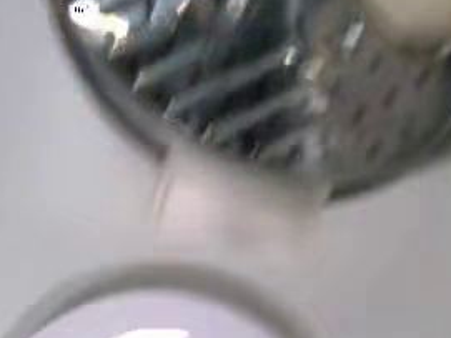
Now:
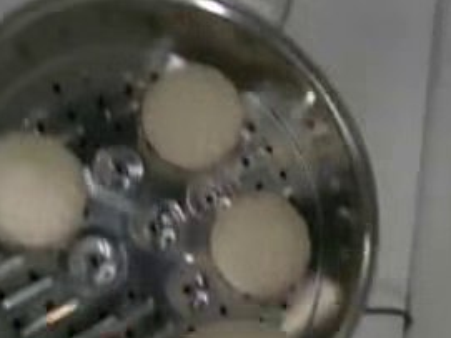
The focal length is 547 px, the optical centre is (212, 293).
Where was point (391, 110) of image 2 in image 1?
out of view
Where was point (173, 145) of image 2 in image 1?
out of view
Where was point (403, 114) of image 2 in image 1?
out of view
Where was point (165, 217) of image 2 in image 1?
out of view
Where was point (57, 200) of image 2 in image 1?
out of view
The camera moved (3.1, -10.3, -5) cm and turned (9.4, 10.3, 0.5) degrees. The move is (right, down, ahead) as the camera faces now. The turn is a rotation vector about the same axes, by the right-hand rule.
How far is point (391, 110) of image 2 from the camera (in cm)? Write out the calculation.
Match in image 1: out of view, so can't triangulate
Depth ≈ 65.9 cm
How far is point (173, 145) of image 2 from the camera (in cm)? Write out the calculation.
Match in image 1: out of view, so can't triangulate
Depth ≈ 39.0 cm
